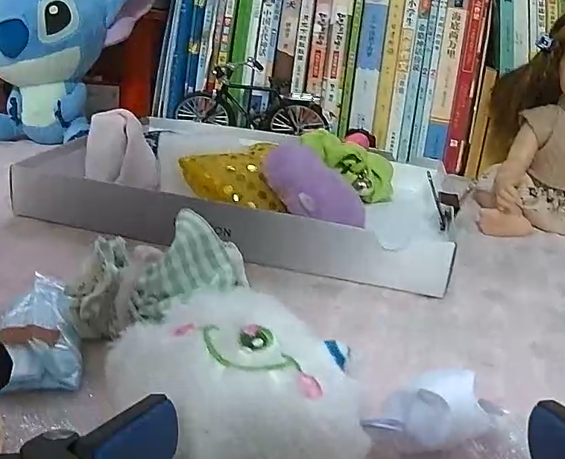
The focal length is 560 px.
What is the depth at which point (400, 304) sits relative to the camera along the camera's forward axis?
0.998ft

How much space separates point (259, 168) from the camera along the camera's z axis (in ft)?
1.196

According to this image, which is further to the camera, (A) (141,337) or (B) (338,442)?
(A) (141,337)

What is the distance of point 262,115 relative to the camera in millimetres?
621

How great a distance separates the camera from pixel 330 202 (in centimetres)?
33.7

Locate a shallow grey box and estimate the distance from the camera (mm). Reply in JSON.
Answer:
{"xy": [289, 251], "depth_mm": 324}

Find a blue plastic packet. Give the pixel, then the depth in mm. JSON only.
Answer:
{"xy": [41, 343], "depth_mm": 218}

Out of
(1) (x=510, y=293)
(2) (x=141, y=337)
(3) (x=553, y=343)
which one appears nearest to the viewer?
(2) (x=141, y=337)

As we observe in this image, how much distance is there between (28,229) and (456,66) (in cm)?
46.0

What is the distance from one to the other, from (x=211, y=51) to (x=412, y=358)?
470 millimetres

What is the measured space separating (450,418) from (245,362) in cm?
7.4

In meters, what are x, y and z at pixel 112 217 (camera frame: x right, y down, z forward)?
(-0.110, -0.009, 0.347)

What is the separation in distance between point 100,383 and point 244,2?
1.660 ft

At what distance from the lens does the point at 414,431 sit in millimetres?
187

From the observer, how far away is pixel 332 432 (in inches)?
6.07

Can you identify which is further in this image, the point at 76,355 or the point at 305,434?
the point at 76,355

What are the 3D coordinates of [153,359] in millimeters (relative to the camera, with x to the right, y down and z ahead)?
(-42, 41, 171)

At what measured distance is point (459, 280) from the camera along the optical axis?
0.342 m

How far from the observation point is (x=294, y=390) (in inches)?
6.28

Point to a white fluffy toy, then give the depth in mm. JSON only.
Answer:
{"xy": [245, 396], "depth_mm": 157}
